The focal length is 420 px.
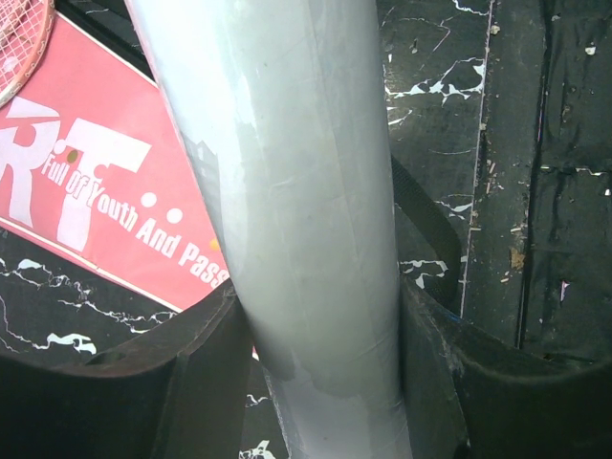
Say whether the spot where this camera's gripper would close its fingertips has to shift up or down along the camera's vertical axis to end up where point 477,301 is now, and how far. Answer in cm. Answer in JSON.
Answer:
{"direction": "down", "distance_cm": 2.6}

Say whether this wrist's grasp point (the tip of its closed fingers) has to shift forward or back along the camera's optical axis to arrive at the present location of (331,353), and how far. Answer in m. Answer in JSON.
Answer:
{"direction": "back", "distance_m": 0.039}

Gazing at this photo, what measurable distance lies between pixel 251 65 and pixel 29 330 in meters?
0.39

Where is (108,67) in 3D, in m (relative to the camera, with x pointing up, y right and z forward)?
(0.135, -0.164, 0.356)

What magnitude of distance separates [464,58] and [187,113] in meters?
0.24

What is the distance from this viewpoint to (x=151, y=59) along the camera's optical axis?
90mm

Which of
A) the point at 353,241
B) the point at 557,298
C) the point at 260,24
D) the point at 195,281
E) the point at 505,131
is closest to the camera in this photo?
the point at 260,24

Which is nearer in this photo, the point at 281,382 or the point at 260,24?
the point at 260,24

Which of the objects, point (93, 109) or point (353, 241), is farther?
point (93, 109)

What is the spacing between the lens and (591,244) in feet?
0.77

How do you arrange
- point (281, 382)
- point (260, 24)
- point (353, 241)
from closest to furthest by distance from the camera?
1. point (260, 24)
2. point (353, 241)
3. point (281, 382)

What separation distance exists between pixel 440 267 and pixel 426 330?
172 mm

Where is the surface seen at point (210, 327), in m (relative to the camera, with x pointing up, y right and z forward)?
(-0.022, -0.022, 0.096)

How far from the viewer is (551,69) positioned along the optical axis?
0.26 m

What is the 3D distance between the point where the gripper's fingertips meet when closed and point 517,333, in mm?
163

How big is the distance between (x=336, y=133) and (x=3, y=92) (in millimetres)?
421

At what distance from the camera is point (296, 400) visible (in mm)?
121

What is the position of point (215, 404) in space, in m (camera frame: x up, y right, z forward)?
(-0.041, -0.021, 0.098)

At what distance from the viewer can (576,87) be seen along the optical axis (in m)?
0.25

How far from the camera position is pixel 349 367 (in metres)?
0.11

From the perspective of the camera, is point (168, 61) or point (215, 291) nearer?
point (168, 61)

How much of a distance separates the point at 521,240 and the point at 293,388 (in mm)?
196

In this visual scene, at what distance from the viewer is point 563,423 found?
0.150 ft

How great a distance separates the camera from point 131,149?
13.05 inches

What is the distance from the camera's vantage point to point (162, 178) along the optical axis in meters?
0.32

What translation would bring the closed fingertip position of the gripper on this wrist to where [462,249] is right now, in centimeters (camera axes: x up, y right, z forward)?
(0.7, 9.2, 10.7)

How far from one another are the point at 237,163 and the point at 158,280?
0.24 meters
